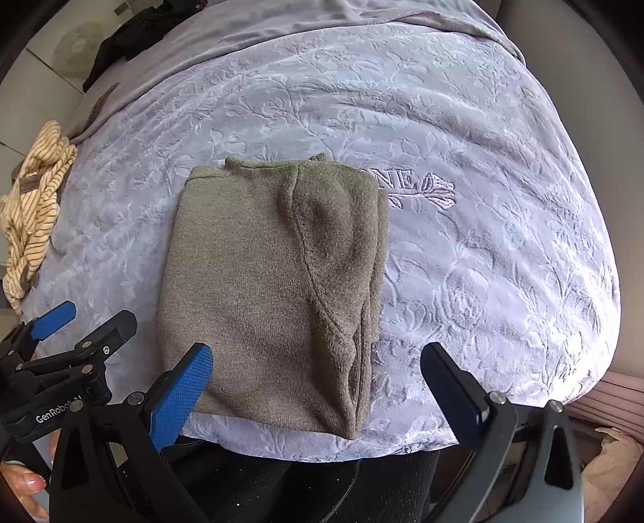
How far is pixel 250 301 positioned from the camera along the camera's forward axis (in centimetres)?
19.8

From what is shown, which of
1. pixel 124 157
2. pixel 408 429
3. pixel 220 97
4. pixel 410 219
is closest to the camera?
pixel 408 429

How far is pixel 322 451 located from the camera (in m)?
0.206

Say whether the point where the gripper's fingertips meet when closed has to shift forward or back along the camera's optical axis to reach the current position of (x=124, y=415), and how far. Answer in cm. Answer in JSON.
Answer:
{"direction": "back", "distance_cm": 7.8}

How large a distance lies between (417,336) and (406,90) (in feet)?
1.041

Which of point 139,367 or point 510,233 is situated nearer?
point 510,233

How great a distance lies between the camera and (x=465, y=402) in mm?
66

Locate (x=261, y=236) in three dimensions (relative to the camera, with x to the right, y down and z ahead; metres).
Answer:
(-0.049, -0.035, 0.219)

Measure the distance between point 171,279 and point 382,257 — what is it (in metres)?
0.192

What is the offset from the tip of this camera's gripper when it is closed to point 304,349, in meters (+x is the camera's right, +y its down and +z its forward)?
(-0.009, 0.021, 0.055)

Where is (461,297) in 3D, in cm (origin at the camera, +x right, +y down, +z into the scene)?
(13.6, 2.1, 20.2)

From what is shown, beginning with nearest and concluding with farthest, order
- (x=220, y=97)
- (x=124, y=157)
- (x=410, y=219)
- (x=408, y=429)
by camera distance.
1. (x=408, y=429)
2. (x=410, y=219)
3. (x=220, y=97)
4. (x=124, y=157)

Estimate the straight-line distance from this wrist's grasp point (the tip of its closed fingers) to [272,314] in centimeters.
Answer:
7.3

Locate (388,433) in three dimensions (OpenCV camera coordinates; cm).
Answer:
(7.0, 15.2, 19.6)

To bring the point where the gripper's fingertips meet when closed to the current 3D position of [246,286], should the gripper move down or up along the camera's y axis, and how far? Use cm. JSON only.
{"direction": "up", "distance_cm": 2.7}

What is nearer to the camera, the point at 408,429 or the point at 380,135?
the point at 408,429

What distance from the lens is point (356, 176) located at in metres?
0.215

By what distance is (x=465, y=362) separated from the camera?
189mm

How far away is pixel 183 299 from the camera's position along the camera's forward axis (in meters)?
0.202

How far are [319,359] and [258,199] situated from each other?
0.551 feet

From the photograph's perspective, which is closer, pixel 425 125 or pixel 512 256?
pixel 512 256

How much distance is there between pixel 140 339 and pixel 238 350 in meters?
0.193

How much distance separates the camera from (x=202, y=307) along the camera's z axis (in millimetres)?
200

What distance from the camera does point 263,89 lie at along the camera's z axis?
28.3 centimetres

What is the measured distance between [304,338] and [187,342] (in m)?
0.105

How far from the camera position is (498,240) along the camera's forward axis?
0.217 metres

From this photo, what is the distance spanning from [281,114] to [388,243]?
222 millimetres
